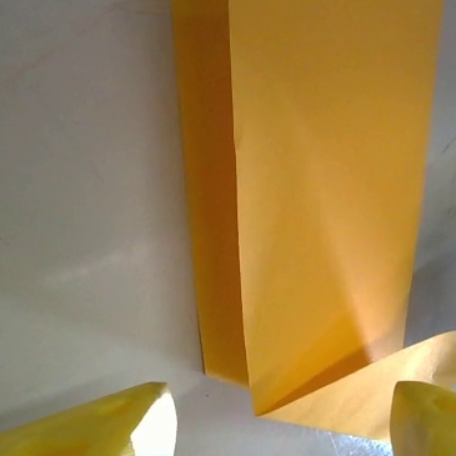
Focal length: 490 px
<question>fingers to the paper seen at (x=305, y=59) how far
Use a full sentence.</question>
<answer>The separation between the fingertips and the paper seen at (x=305, y=59) measures 7.3 cm.</answer>
